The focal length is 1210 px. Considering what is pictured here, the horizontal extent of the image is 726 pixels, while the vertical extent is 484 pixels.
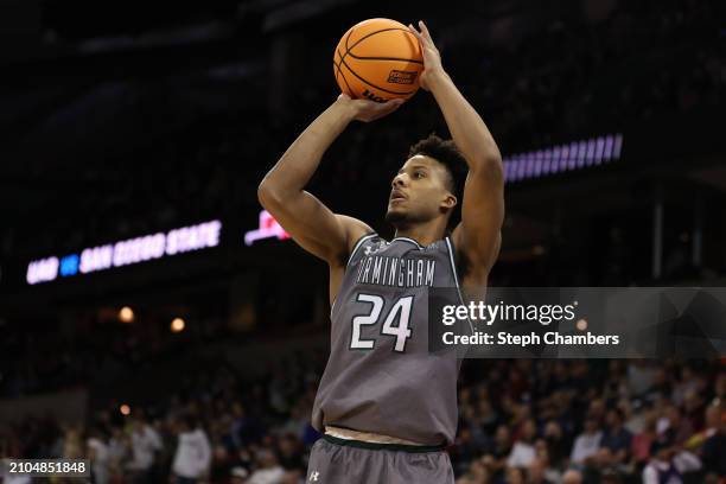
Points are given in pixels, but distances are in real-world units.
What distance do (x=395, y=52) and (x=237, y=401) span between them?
14.3 metres

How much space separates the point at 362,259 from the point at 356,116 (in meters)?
0.54

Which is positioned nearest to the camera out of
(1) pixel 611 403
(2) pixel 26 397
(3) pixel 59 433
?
(1) pixel 611 403

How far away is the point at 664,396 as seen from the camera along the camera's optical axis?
12.0 metres

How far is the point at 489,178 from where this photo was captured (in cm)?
421

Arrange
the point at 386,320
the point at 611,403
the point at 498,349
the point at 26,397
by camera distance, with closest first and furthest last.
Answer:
the point at 386,320, the point at 498,349, the point at 611,403, the point at 26,397

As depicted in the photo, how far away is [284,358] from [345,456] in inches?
669

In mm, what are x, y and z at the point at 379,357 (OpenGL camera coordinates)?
(56, -407, -4258)

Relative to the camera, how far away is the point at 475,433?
12.8m

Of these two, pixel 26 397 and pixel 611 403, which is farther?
pixel 26 397

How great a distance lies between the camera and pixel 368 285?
439 centimetres

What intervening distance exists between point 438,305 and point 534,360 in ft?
34.6

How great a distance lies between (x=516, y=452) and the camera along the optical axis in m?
11.8

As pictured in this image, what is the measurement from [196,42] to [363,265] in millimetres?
22663

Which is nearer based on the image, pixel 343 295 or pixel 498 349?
pixel 343 295

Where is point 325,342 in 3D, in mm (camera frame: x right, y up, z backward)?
(-639, -1713, -20656)

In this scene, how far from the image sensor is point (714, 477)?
9.74 metres

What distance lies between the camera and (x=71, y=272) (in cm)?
2284

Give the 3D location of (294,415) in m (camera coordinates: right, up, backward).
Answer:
(-0.90, -2.30, -15.96)

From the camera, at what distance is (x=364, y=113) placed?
4551 mm

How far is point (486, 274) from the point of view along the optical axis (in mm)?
4363

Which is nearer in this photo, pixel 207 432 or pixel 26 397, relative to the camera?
pixel 207 432

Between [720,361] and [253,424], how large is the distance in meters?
6.41
